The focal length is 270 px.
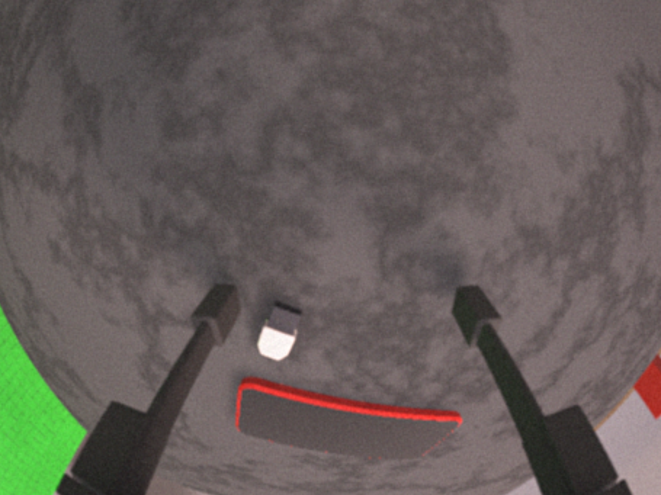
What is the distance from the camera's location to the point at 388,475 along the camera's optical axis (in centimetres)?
20.2

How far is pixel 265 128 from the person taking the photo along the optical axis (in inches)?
3.36

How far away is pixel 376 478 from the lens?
206 millimetres

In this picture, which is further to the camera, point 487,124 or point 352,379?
point 352,379

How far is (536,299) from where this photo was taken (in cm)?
10.8

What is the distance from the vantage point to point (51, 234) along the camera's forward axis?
0.11 meters

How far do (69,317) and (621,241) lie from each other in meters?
0.38

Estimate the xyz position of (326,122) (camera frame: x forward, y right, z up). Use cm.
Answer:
(8.4, -0.2, 4.1)

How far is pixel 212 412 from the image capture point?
16.2 cm

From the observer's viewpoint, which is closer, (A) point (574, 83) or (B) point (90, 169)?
(A) point (574, 83)

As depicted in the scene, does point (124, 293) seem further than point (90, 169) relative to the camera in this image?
Yes

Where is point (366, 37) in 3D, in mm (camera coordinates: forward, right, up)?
(70, 11, 69)

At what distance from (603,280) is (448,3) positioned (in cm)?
16.3

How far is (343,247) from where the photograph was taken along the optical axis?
102mm

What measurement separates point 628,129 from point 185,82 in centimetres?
20.0

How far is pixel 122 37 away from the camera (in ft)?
0.22

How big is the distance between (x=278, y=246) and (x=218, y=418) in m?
0.16
